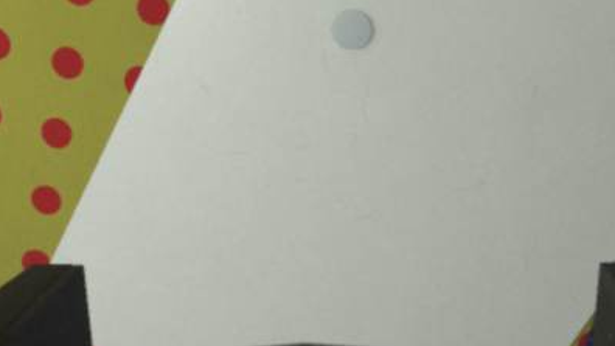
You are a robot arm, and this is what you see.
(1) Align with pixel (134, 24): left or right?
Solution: left
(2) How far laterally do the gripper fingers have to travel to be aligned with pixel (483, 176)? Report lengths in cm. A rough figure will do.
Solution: 7 cm to the right
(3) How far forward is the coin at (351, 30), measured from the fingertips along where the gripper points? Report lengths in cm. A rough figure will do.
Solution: about 25 cm
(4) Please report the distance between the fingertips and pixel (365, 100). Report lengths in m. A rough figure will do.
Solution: about 0.25 m
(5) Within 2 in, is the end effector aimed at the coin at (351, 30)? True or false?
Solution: true
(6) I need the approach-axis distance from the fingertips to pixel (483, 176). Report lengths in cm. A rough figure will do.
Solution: about 25 cm
